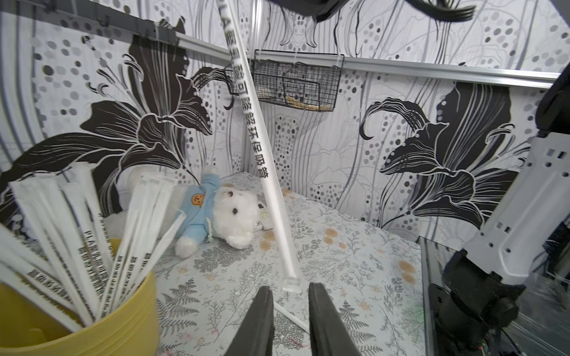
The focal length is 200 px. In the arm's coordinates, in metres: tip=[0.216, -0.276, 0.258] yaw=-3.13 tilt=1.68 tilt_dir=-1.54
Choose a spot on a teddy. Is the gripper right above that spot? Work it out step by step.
Teddy: pixel (228, 212)
Where the gripper would land: below the image
Error right in the image ≈ -0.107 m
Error up in the image ≈ 0.324 m
Image right, in the arm's axes = (cos(yaw), sin(yaw)) = (cos(-3.13), sin(-3.13)) = (-1.000, -0.012)
Image up, in the arm's axes = (-sin(yaw), cos(yaw)) = (0.012, -1.000)
Move = error right × image right + error up × image up = -0.107 × (-1.000, -0.012) + 0.324 × (0.012, -1.000) = (0.111, -0.323) m
Goal = tip + move = (0.216, -0.276) + (0.111, -0.323) = (0.327, -0.599) m
Distance to move = √(0.111² + (-0.323)²) = 0.342 m
Lined up (within 0.02 m)? 0.342 ≥ 0.02, so no
